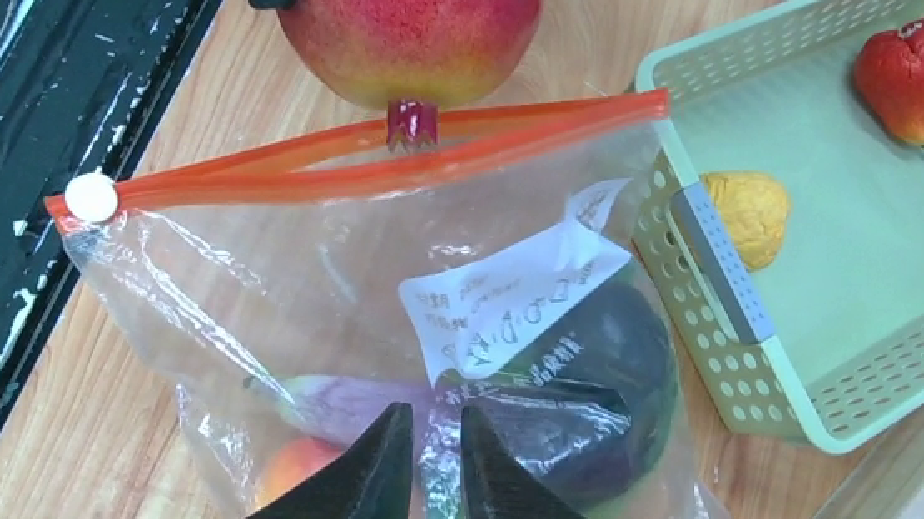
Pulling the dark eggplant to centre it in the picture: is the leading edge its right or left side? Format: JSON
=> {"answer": "left"}
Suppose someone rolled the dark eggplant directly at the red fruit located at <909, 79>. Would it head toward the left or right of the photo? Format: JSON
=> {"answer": "right"}
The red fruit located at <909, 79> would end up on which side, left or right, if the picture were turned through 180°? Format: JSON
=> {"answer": "left"}
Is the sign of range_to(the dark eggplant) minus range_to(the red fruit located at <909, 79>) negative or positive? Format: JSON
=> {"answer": "negative"}
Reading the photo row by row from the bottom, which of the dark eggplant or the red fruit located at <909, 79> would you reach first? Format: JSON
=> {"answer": "the dark eggplant"}
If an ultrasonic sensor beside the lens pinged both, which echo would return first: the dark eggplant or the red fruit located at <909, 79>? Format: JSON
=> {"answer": "the dark eggplant"}
